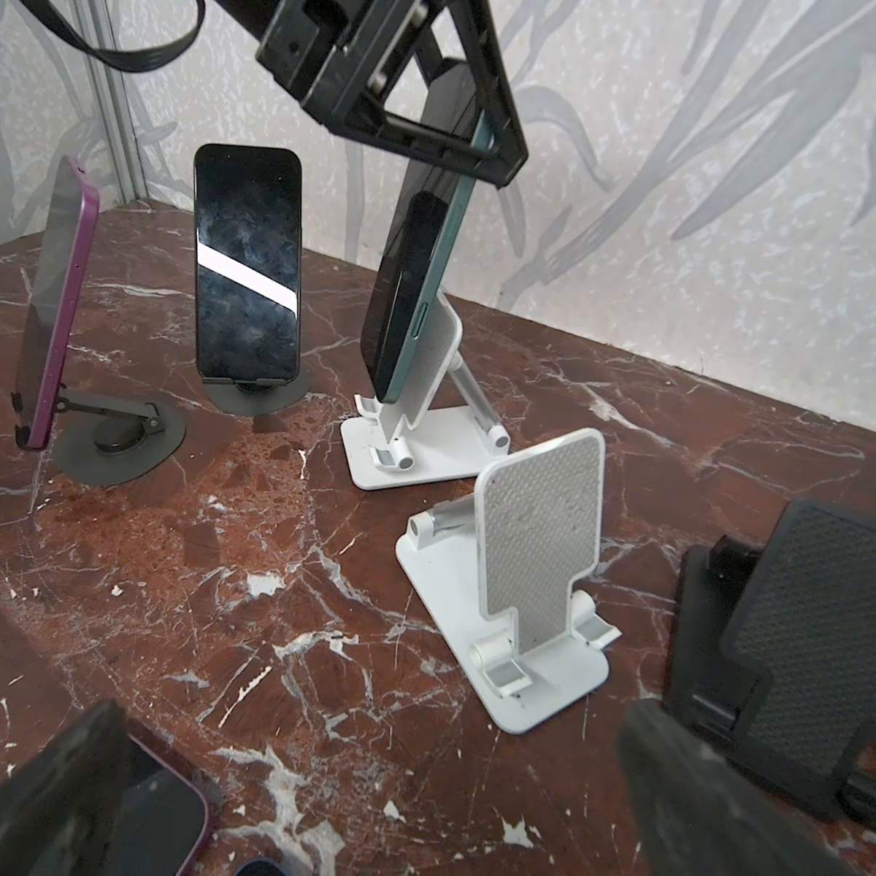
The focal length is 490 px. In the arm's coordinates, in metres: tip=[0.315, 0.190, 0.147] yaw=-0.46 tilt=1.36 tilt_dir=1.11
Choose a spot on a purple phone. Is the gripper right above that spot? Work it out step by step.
Purple phone: at (55, 304)
Going straight down, the gripper lands: below the picture
Offset right in the picture ≈ -0.167 m
Offset up in the picture ≈ 0.200 m
Picture right, in the arm's axes = (cos(yaw), sin(yaw)) = (cos(-0.46), sin(-0.46)) = (0.896, -0.444)
Picture up, in the arm's axes = (-sin(yaw), cos(yaw)) = (0.444, 0.896)
Move = offset right × picture right + offset up × picture up = -0.167 × (0.896, -0.444) + 0.200 × (0.444, 0.896) = (-0.061, 0.253) m
Goal = tip + move = (0.315, 0.190) + (-0.061, 0.253) = (0.254, 0.443) m
Length of the move = √((-0.061)² + 0.253²) = 0.260 m
Lined up (within 0.02 m)? 0.260 ≥ 0.02, so no
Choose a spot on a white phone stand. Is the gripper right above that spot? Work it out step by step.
White phone stand: at (423, 455)
Going straight down, the gripper lands: below the picture
Offset right in the picture ≈ 0.039 m
Offset up in the picture ≈ 0.217 m
Picture right, in the arm's axes = (cos(yaw), sin(yaw)) = (cos(-0.46), sin(-0.46)) = (0.896, -0.444)
Picture up, in the arm's axes = (-sin(yaw), cos(yaw)) = (0.444, 0.896)
Move = offset right × picture right + offset up × picture up = 0.039 × (0.896, -0.444) + 0.217 × (0.444, 0.896) = (0.131, 0.177) m
Goal = tip + move = (0.315, 0.190) + (0.131, 0.177) = (0.446, 0.367) m
Length of the move = √(0.131² + 0.177²) = 0.220 m
Lined up (within 0.02 m)? 0.220 ≥ 0.02, so no
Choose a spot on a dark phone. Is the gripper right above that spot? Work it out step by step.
Dark phone: at (247, 265)
Going straight down, the gripper lands: below the picture
Offset right in the picture ≈ -0.086 m
Offset up in the picture ≈ 0.290 m
Picture right, in the arm's axes = (cos(yaw), sin(yaw)) = (cos(-0.46), sin(-0.46)) = (0.896, -0.444)
Picture up, in the arm's axes = (-sin(yaw), cos(yaw)) = (0.444, 0.896)
Move = offset right × picture right + offset up × picture up = -0.086 × (0.896, -0.444) + 0.290 × (0.444, 0.896) = (0.052, 0.298) m
Goal = tip + move = (0.315, 0.190) + (0.052, 0.298) = (0.367, 0.488) m
Length of the move = √(0.052² + 0.298²) = 0.303 m
Lined up (within 0.02 m)? 0.303 ≥ 0.02, so no
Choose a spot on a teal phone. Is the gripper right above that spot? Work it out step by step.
Teal phone: at (416, 279)
Going straight down, the gripper lands: below the picture
Offset right in the picture ≈ 0.020 m
Offset up in the picture ≈ 0.189 m
Picture right, in the arm's axes = (cos(yaw), sin(yaw)) = (cos(-0.46), sin(-0.46)) = (0.896, -0.444)
Picture up, in the arm's axes = (-sin(yaw), cos(yaw)) = (0.444, 0.896)
Move = offset right × picture right + offset up × picture up = 0.020 × (0.896, -0.444) + 0.189 × (0.444, 0.896) = (0.102, 0.160) m
Goal = tip + move = (0.315, 0.190) + (0.102, 0.160) = (0.417, 0.350) m
Length of the move = √(0.102² + 0.160²) = 0.190 m
Lined up (within 0.02 m)? 0.190 ≥ 0.02, so no
